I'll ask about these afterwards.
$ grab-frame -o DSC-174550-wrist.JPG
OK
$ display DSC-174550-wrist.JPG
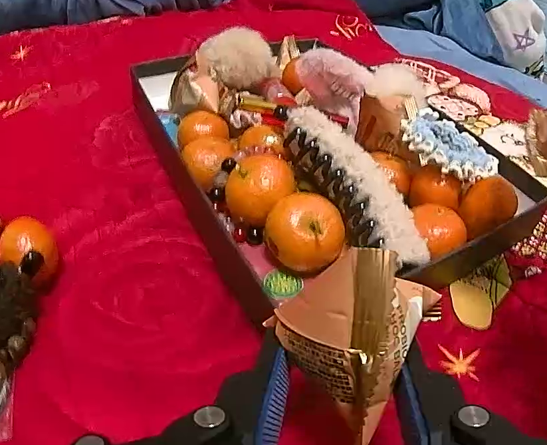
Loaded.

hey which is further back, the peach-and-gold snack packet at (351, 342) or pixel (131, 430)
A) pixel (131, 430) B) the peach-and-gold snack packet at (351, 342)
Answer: A
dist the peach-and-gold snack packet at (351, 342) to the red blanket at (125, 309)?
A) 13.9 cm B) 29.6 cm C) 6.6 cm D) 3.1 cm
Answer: A
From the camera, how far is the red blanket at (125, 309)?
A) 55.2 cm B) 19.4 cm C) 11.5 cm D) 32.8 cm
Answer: B
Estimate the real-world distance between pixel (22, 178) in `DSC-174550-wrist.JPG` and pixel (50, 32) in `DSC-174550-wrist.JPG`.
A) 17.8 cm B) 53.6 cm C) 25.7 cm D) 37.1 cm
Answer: D
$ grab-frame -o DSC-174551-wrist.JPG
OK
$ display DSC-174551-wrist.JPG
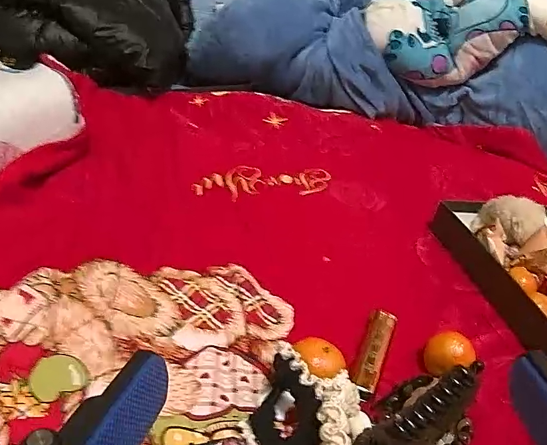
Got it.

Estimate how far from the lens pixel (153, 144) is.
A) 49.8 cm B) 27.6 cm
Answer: A
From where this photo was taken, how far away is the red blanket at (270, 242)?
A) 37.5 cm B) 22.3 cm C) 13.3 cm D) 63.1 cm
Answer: A
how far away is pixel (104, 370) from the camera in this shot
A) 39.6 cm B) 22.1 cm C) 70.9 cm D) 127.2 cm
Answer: B
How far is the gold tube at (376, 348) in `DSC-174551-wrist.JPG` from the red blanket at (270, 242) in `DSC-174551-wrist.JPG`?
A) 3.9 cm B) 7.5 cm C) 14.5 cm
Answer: C
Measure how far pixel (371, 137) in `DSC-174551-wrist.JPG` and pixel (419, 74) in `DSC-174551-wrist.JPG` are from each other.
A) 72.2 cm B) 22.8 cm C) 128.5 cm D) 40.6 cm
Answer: B
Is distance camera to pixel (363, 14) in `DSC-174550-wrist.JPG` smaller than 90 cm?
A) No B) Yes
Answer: B
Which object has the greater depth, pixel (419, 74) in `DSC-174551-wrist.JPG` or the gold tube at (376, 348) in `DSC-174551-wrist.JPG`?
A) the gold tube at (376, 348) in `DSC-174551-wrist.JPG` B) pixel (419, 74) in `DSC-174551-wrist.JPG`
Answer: B
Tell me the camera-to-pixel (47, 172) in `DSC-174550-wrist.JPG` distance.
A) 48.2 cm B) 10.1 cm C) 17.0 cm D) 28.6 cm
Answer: D
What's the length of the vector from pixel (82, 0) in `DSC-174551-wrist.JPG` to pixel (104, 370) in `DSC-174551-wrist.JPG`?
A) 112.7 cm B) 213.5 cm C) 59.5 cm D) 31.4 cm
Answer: C
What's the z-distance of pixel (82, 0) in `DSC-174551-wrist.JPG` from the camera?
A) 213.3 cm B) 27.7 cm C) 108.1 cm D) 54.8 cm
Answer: D
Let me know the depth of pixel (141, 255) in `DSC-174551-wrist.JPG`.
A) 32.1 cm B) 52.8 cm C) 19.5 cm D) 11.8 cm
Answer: A
